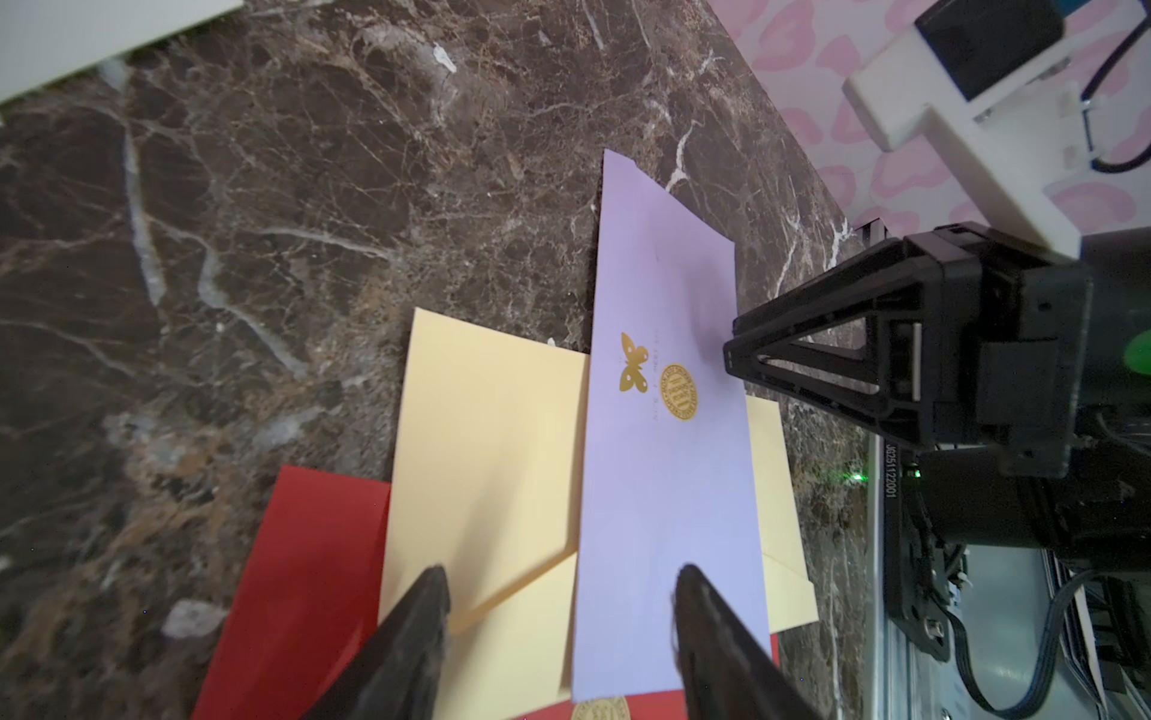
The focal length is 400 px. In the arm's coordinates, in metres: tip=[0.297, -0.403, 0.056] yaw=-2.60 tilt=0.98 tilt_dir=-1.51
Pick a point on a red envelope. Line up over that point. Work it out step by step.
Red envelope: pixel (313, 562)
Where the gripper would land: (492, 571)
Error right in the image ≈ -0.049 m
Error up in the image ≈ 0.005 m
Image right, in the arm's axes = (cos(yaw), sin(yaw)) = (cos(-2.60), sin(-2.60)) = (-0.857, -0.516)
Image up, in the arm's axes = (-sin(yaw), cos(yaw)) = (0.516, -0.857)
Move = error right × image right + error up × image up = -0.049 × (-0.857, -0.516) + 0.005 × (0.516, -0.857) = (0.045, 0.021) m
Goal = tip + move = (0.297, -0.403) + (0.045, 0.021) = (0.342, -0.382) m
Length of the move = √(0.045² + 0.021²) = 0.050 m
Lined up before moving (within 0.02 m)? 0.050 ≥ 0.02, so no
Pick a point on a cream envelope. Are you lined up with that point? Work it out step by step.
Cream envelope: pixel (493, 424)
Where the gripper would land: (492, 571)
Error right in the image ≈ -0.002 m
Error up in the image ≈ 0.043 m
Image right, in the arm's axes = (cos(yaw), sin(yaw)) = (cos(-2.60), sin(-2.60)) = (-0.857, -0.516)
Image up, in the arm's axes = (-sin(yaw), cos(yaw)) = (0.516, -0.857)
Move = error right × image right + error up × image up = -0.002 × (-0.857, -0.516) + 0.043 × (0.516, -0.857) = (0.024, -0.036) m
Goal = tip + move = (0.297, -0.403) + (0.024, -0.036) = (0.321, -0.439) m
Length of the move = √(0.024² + (-0.036)²) = 0.043 m
Lined up (within 0.02 m)? 0.043 ≥ 0.02, so no
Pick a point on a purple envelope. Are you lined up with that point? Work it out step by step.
Purple envelope: pixel (666, 487)
Where the gripper would land: (492, 571)
Error right in the image ≈ 0.080 m
Error up in the image ≈ 0.026 m
Image right, in the arm's axes = (cos(yaw), sin(yaw)) = (cos(-2.60), sin(-2.60)) = (-0.857, -0.516)
Image up, in the arm's axes = (-sin(yaw), cos(yaw)) = (0.516, -0.857)
Move = error right × image right + error up × image up = 0.080 × (-0.857, -0.516) + 0.026 × (0.516, -0.857) = (-0.055, -0.064) m
Goal = tip + move = (0.297, -0.403) + (-0.055, -0.064) = (0.242, -0.467) m
Length of the move = √((-0.055)² + (-0.064)²) = 0.084 m
Lined up (within 0.02 m)? 0.084 ≥ 0.02, so no
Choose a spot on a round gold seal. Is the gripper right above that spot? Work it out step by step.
Round gold seal: pixel (678, 391)
Where the gripper would land: (492, 571)
Error right in the image ≈ 0.094 m
Error up in the image ≈ 0.069 m
Image right, in the arm's axes = (cos(yaw), sin(yaw)) = (cos(-2.60), sin(-2.60)) = (-0.857, -0.516)
Image up, in the arm's axes = (-sin(yaw), cos(yaw)) = (0.516, -0.857)
Move = error right × image right + error up × image up = 0.094 × (-0.857, -0.516) + 0.069 × (0.516, -0.857) = (-0.045, -0.108) m
Goal = tip + move = (0.297, -0.403) + (-0.045, -0.108) = (0.252, -0.511) m
Length of the move = √((-0.045)² + (-0.108)²) = 0.117 m
Lined up (within 0.02 m)? 0.117 ≥ 0.02, so no
